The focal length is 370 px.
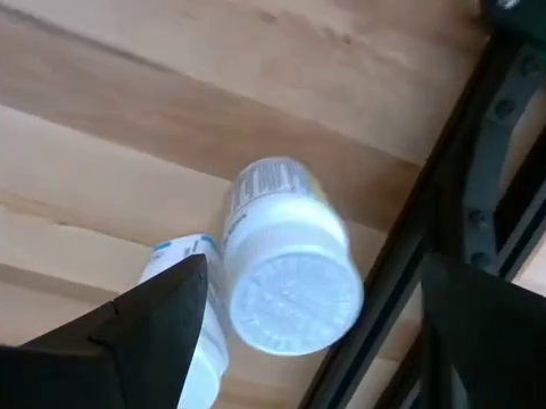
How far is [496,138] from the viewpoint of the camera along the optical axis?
0.578ft

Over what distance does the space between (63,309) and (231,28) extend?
0.616 ft

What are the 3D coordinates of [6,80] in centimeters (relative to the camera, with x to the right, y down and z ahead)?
(-12.3, -5.7, 17.2)

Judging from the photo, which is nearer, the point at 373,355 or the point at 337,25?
the point at 337,25

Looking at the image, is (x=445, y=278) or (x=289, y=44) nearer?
(x=445, y=278)

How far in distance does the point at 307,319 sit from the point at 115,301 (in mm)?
73

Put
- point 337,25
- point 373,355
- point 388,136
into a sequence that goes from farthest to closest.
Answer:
point 373,355
point 388,136
point 337,25

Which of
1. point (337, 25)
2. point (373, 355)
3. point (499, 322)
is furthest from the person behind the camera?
point (373, 355)

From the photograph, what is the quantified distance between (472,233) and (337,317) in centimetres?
9.7

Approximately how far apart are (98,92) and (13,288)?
127mm

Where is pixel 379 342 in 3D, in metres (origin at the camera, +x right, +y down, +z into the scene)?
(0.069, 0.089, 0.233)

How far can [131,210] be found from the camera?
202 millimetres

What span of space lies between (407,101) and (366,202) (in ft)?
0.196

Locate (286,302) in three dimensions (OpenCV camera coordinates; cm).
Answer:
(0.5, 3.3, 12.5)

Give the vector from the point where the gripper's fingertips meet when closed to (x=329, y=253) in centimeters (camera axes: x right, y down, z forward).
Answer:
(0.5, -0.3, 1.2)

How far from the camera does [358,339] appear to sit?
0.230 m

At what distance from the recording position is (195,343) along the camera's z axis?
95mm

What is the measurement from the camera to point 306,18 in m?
0.171

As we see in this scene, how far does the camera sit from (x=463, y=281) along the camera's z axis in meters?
0.083

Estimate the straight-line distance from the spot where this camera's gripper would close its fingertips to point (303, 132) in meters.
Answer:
0.102

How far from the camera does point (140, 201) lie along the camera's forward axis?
20.1 centimetres

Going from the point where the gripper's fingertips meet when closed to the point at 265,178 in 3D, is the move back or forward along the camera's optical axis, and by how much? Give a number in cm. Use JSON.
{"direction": "forward", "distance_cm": 6.3}

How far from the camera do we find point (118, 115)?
18.2 cm

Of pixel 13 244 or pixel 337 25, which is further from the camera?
pixel 13 244

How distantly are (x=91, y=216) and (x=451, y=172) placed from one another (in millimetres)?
194

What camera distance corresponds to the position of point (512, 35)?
0.168 m

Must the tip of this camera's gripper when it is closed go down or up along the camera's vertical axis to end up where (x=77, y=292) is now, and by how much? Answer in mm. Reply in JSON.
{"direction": "down", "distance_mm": 33}
